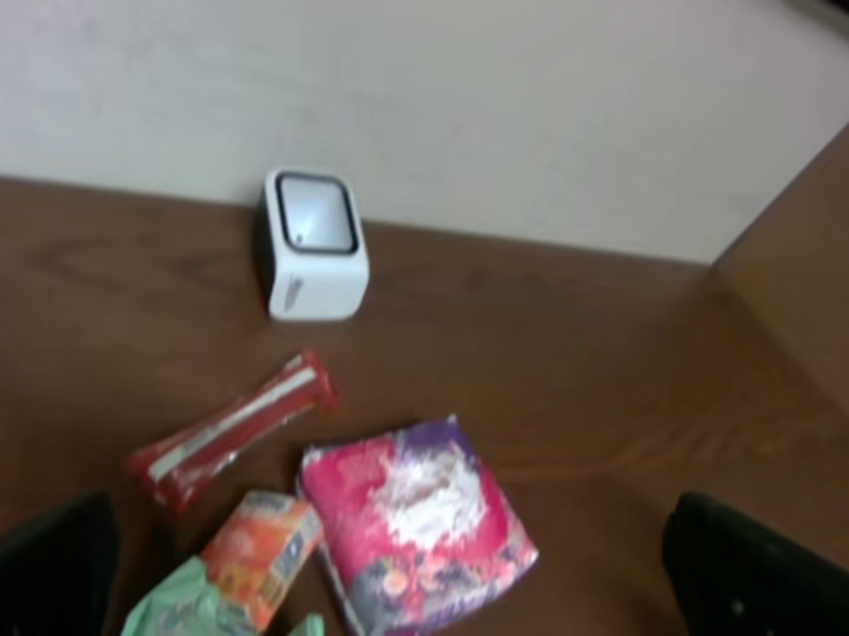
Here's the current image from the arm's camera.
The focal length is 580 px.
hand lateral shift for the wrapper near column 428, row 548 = Right 2.4 cm
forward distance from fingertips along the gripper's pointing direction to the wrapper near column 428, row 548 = 18.1 cm
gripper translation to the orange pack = Left 7.0 cm, down 18.9 cm and forward 17.2 cm
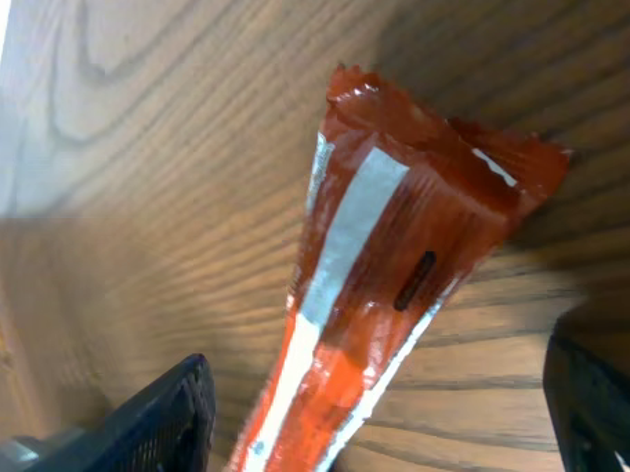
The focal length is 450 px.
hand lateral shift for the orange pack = Right 1.1 cm
